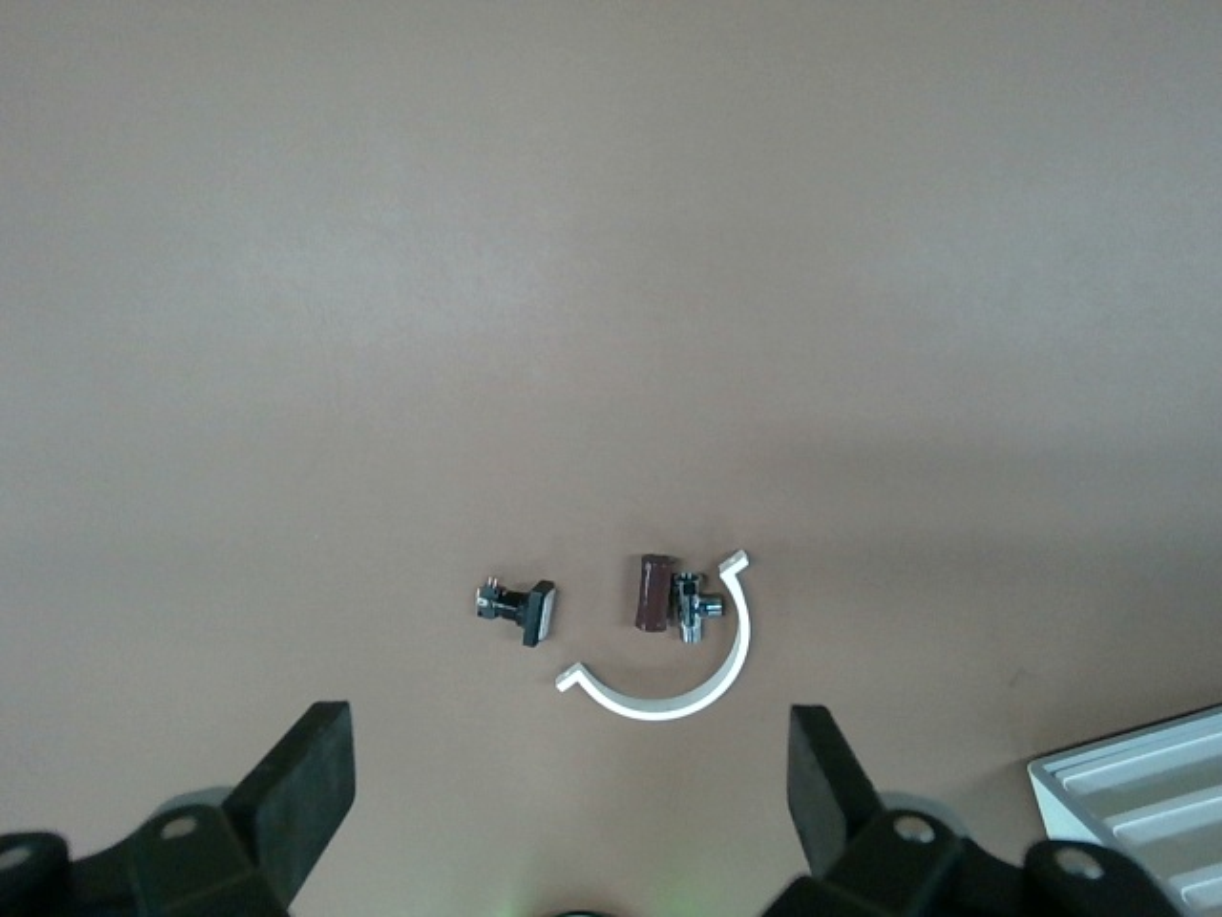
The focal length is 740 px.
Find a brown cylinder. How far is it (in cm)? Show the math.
Pixel: (655, 564)
Endpoints: (651, 631), (658, 557)
Span in the image = √((658 − 651)² + (631 − 557)²) = 74 px
Real span ≈ 6.4 cm
Depth = focal length × real span ÷ span in the image = 740 × 6.4 ÷ 74 = 64.0 cm
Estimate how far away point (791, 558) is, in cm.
63.9
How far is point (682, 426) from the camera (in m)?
0.624
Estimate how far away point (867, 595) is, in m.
0.642
